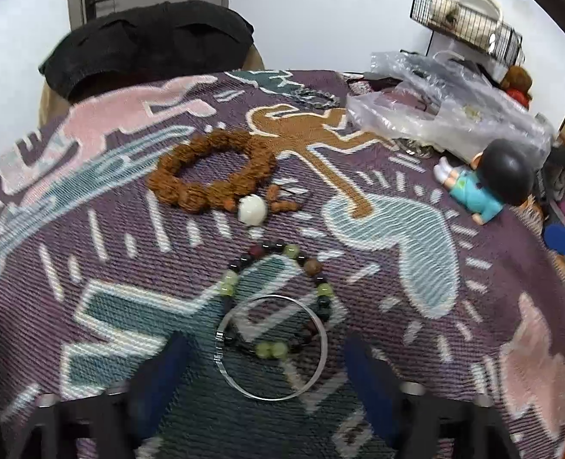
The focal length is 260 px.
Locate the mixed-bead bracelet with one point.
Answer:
(279, 284)

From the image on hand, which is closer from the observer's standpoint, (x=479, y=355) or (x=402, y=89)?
(x=479, y=355)

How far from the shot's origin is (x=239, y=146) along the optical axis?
210 millimetres

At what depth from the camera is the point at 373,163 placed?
0.783 ft

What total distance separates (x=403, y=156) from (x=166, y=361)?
0.923 ft

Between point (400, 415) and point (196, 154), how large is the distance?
21.2 centimetres

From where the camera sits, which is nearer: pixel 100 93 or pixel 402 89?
pixel 402 89

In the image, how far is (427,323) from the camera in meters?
0.134

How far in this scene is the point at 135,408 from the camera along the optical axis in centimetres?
5.5

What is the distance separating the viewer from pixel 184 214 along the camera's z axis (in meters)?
0.167

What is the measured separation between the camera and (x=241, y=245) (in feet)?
0.509

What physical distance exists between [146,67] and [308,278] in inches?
21.73

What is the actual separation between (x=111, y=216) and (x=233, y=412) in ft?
0.494

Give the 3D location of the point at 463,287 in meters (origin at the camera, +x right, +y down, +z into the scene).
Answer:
(0.131, 0.036, 0.154)

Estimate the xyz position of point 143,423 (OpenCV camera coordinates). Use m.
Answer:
(-0.040, 0.054, 0.052)

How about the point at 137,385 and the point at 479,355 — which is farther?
the point at 479,355

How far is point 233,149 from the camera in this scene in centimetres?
21.7

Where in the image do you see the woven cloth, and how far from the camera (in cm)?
(390, 267), 15.8 cm

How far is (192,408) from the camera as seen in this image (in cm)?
9.2
